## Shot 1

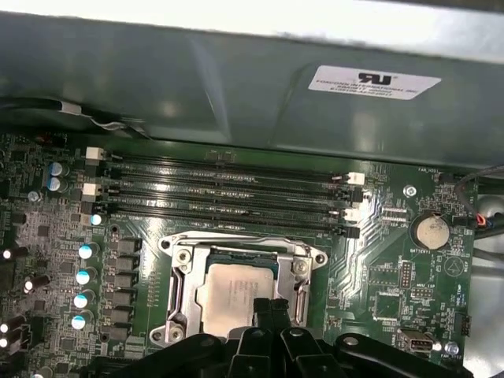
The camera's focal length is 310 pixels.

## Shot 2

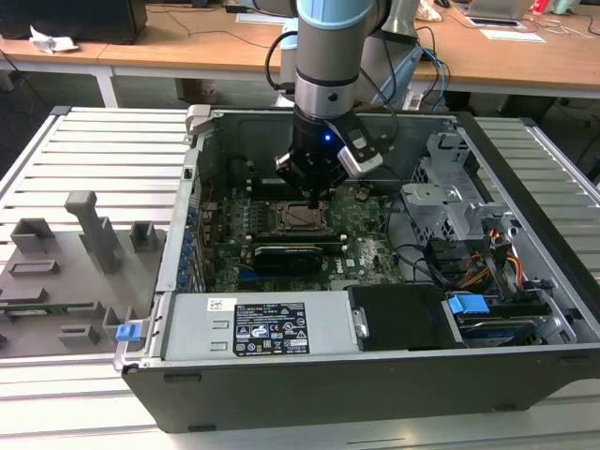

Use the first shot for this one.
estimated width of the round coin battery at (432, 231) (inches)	0.8
